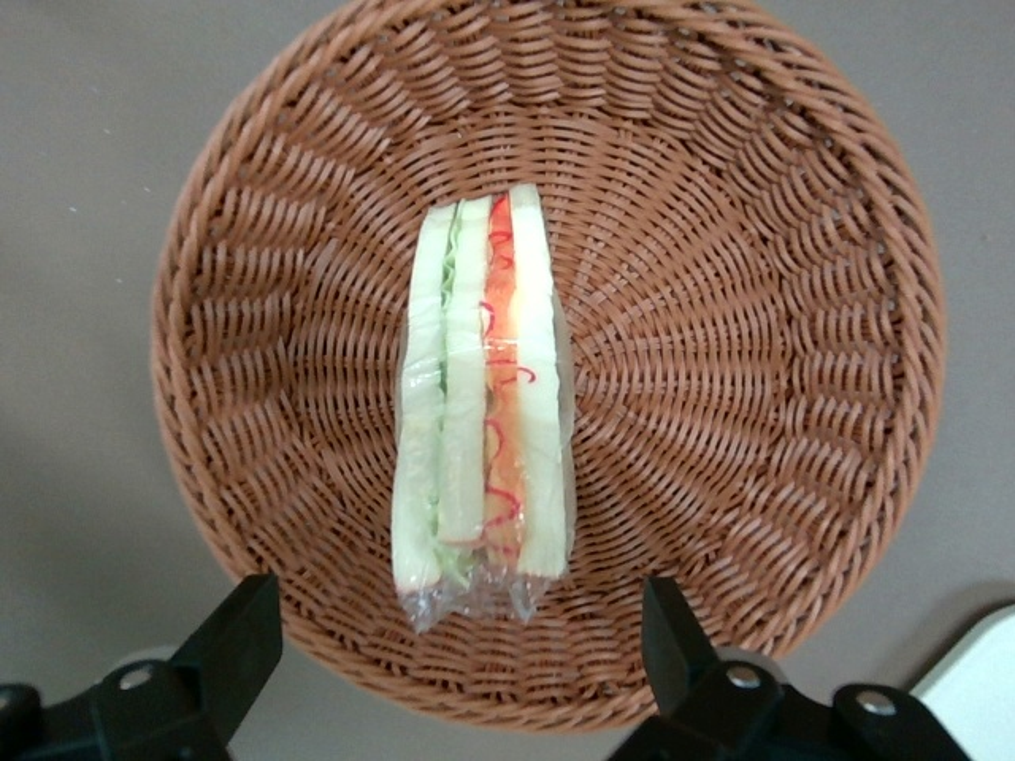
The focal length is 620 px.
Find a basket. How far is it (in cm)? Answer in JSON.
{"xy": [762, 317], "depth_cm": 26.0}
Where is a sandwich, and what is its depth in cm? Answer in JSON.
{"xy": [484, 397], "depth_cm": 17.7}
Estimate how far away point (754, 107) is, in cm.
21.8
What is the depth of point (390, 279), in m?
0.261
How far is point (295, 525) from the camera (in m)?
0.267
